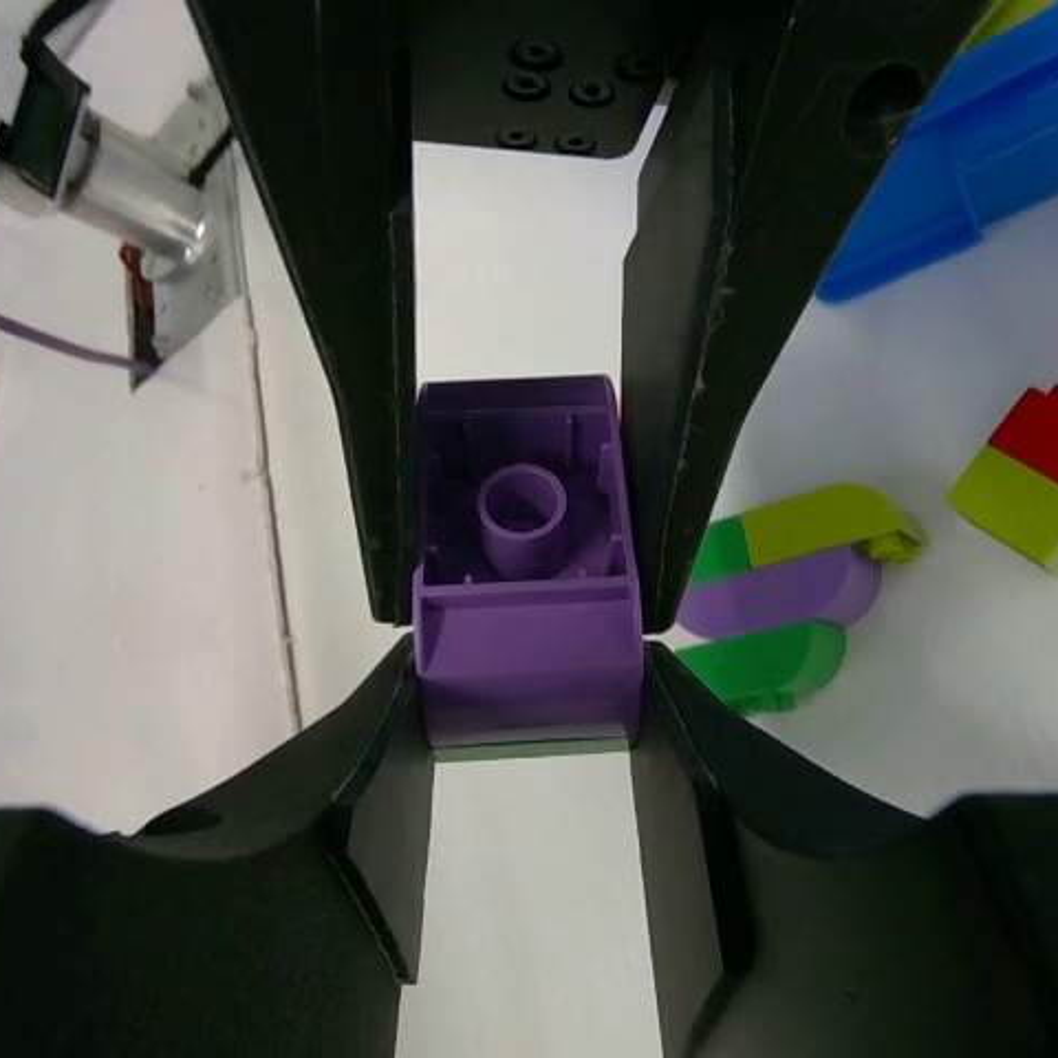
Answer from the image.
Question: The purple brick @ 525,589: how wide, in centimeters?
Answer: 3.2 cm

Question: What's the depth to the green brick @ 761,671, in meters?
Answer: 0.267 m

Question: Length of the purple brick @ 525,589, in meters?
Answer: 0.057 m

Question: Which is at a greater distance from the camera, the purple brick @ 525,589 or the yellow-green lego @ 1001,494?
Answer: The yellow-green lego

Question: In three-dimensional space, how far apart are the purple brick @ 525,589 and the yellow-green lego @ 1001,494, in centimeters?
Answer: 17.0 cm

